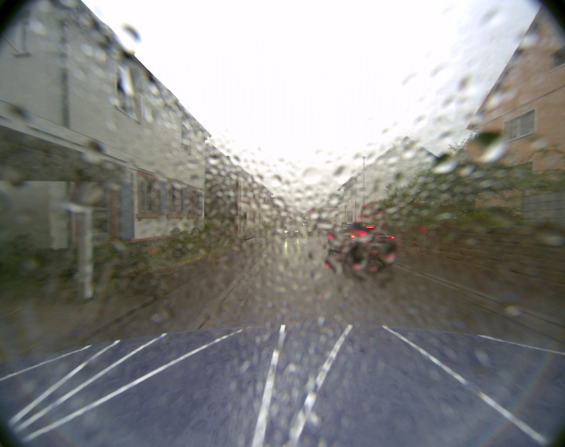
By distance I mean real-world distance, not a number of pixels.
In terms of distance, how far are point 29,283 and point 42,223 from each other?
1.29 m

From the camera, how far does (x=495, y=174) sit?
804cm

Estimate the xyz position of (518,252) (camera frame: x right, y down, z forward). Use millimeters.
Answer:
(5596, 637, 4734)

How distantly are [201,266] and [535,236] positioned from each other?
8.34 metres

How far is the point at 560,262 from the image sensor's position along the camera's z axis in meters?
3.98

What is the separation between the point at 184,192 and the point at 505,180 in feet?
47.2

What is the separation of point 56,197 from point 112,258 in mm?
1831

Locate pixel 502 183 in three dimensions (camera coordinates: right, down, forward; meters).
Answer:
(9.53, -1.82, 8.63)

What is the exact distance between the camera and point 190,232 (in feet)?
35.0

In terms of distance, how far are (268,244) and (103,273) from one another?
36.9 ft

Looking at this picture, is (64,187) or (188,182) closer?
(64,187)

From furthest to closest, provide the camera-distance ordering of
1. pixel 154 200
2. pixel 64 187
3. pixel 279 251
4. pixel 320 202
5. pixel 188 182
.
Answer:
pixel 320 202 → pixel 279 251 → pixel 188 182 → pixel 154 200 → pixel 64 187

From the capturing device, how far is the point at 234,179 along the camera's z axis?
18.2 meters

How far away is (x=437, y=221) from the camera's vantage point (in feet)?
28.1

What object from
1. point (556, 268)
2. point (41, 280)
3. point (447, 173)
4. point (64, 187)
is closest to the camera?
point (64, 187)

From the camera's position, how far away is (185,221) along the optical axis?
33.5 feet

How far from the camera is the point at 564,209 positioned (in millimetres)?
4485

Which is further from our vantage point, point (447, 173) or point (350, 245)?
point (447, 173)

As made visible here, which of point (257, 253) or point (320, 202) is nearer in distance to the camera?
point (257, 253)

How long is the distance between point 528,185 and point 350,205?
20051 millimetres

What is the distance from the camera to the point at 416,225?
32.7 feet

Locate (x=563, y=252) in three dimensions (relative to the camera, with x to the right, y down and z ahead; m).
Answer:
(5.60, 0.53, 3.97)

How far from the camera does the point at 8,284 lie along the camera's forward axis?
4074 millimetres
